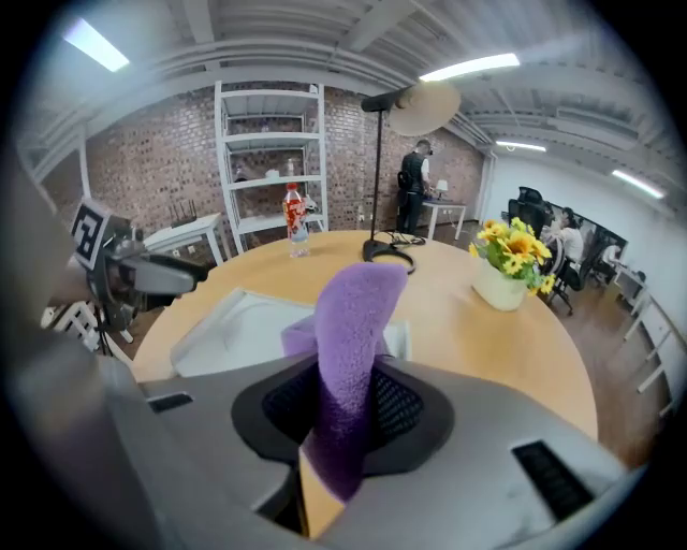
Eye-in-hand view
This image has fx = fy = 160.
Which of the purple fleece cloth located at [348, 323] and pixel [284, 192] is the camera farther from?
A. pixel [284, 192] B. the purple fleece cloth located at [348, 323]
A
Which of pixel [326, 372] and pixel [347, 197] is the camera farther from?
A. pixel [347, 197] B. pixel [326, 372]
A
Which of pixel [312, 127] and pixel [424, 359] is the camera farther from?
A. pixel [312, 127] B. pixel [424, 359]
A
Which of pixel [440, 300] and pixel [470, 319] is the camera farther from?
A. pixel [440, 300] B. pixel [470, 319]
A
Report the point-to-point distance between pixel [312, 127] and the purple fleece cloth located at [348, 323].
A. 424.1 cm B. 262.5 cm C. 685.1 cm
B
